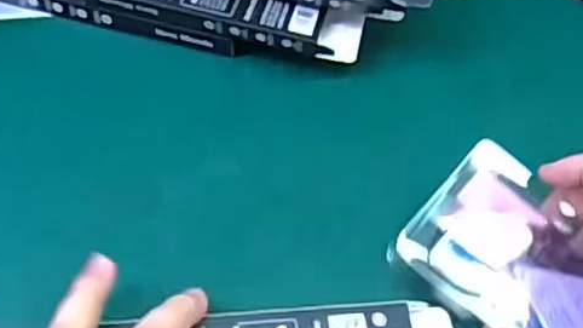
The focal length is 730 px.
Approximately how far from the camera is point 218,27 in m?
0.393

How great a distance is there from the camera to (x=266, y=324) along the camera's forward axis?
0.309m

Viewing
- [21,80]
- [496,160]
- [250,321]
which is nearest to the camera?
[250,321]

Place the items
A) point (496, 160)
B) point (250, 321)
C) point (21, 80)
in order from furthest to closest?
point (21, 80) → point (496, 160) → point (250, 321)

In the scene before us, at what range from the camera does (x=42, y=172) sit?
359 mm

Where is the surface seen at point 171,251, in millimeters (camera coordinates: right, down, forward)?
(-56, 40, 345)

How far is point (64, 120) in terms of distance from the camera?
1.234 feet

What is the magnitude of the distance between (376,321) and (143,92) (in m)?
0.174

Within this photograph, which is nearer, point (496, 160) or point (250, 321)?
point (250, 321)

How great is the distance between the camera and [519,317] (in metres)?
0.324

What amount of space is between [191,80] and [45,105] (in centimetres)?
7.7

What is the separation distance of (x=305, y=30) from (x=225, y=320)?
0.535ft

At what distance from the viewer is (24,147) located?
365 mm

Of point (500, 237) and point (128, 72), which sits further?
point (128, 72)

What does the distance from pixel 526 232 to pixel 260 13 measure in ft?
0.589

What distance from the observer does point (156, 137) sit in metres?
0.378

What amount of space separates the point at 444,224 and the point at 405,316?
46 millimetres

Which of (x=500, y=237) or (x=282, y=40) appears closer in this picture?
(x=500, y=237)

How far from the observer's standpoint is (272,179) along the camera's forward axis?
0.375 meters

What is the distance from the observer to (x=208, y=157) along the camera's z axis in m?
0.377

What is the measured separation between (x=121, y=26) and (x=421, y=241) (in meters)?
0.208

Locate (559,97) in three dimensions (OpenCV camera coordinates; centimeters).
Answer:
(16.9, -4.2, 45.5)

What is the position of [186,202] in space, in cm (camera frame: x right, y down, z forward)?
(-5.2, 1.9, 36.2)
